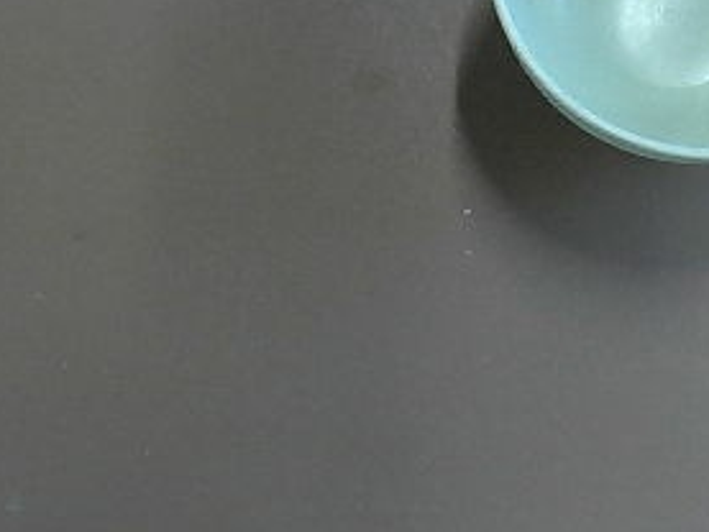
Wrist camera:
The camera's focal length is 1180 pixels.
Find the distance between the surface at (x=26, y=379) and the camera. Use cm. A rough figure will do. 40 centimetres
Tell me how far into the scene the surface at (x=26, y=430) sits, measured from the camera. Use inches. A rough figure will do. 16 inches
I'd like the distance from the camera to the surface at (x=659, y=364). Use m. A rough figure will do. 0.39 metres
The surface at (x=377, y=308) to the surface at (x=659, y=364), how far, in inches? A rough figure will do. 4 inches
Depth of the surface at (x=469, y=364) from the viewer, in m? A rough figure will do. 0.39 metres
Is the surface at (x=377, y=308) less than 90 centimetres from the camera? yes
